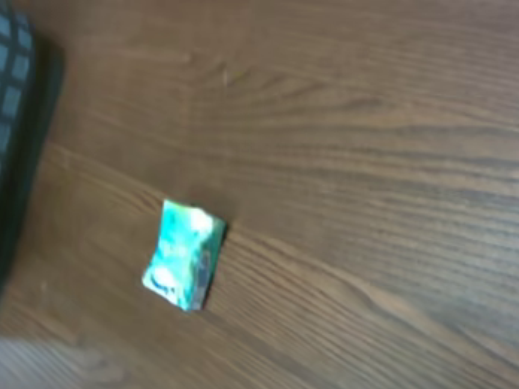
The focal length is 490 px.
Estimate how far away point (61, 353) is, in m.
0.47
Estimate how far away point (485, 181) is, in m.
0.29
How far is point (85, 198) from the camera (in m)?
0.47
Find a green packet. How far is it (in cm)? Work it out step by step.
Position in the image: (182, 263)
Opposite edges: (171, 301), (196, 208)
Apparent span = sqrt((196 - 171)^2 + (301 - 208)^2) = 96 px
Actual span ≈ 7.4 cm
Depth = focal length * actual span / apparent span = 490 * 7.4 / 96 = 37.8 cm
